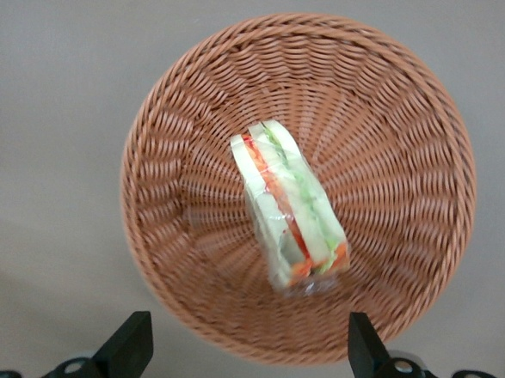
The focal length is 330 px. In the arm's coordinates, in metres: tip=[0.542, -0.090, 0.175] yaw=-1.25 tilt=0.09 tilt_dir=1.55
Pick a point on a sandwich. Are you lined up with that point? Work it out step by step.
Sandwich: pixel (288, 210)
Going straight down, the gripper lands at: (270, 266)
Gap right in the picture ≈ 0.015 m
Gap up in the picture ≈ 0.044 m
Picture right, in the arm's axes = (cos(yaw), sin(yaw)) = (cos(-1.25), sin(-1.25)) = (0.315, -0.949)
Picture up, in the arm's axes = (-sin(yaw), cos(yaw)) = (0.949, 0.315)
Move = gap right · picture right + gap up · picture up = 0.015 · (0.315, -0.949) + 0.044 · (0.949, 0.315) = (0.046, 0.000) m
Goal = tip + move = (0.542, -0.090) + (0.046, 0.000) = (0.588, -0.090) m
Distance to move = √(0.046² + 0.000²) = 0.046 m
Lined up (within 0.02 m)? 0.046 ≥ 0.02, so no
